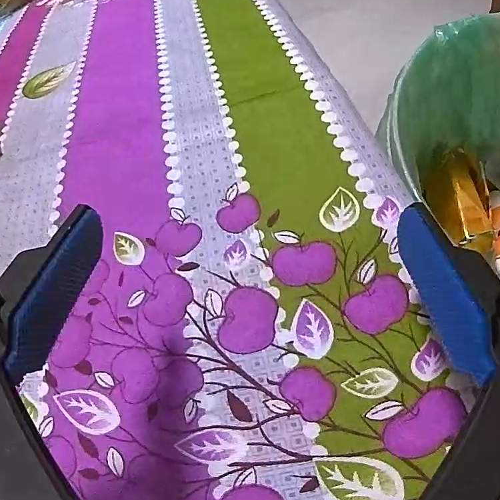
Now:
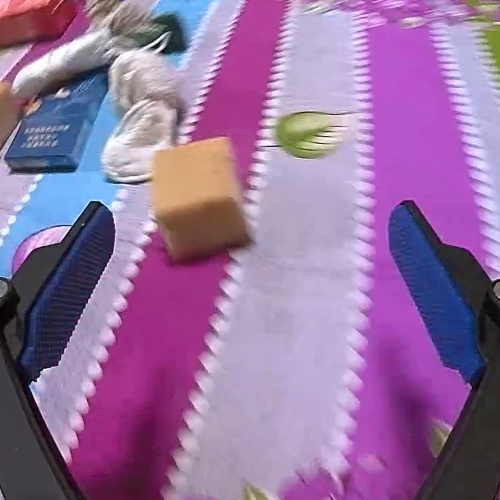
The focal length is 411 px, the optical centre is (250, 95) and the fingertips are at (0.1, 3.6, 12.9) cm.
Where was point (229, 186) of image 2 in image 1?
out of view
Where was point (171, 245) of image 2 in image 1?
out of view
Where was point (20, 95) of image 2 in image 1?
out of view
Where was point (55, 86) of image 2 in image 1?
out of view
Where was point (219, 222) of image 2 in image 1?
out of view
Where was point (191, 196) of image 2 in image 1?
out of view
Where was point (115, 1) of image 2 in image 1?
out of view
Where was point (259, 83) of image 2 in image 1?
[19, 67]
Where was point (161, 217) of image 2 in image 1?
out of view
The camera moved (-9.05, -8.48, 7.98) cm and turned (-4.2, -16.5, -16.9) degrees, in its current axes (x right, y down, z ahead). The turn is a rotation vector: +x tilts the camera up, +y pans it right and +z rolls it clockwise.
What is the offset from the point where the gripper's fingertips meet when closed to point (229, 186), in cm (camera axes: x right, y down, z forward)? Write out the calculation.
Same point in image 1: out of view, so can't triangulate
Depth by eye: about 16.9 cm
Right of the camera = (x - centre x) * depth / focal length = (229 - 250) * 16.9 / 411 = -0.9 cm
Down from the camera = (y - centre y) * depth / focal length = (186 - 95) * 16.9 / 411 = 3.7 cm
From the fingertips = (right, down, depth) - fingertips = (-0.9, 3.7, 16.9) - (0.1, 3.6, 12.9) = (-1.0, 0.1, 4.0) cm
Would the fingertips close on that exact spot? no
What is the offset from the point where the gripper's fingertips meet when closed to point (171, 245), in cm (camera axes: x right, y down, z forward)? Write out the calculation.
Same point in image 1: out of view, so can't triangulate
Depth by eye: about 16.9 cm
Right of the camera: about -3.5 cm
Down from the camera: about 6.5 cm
From the fingertips = (right, down, depth) - fingertips = (-3.5, 6.5, 16.9) - (0.1, 3.6, 12.9) = (-3.6, 2.9, 4.0) cm
Would the fingertips close on that exact spot? no
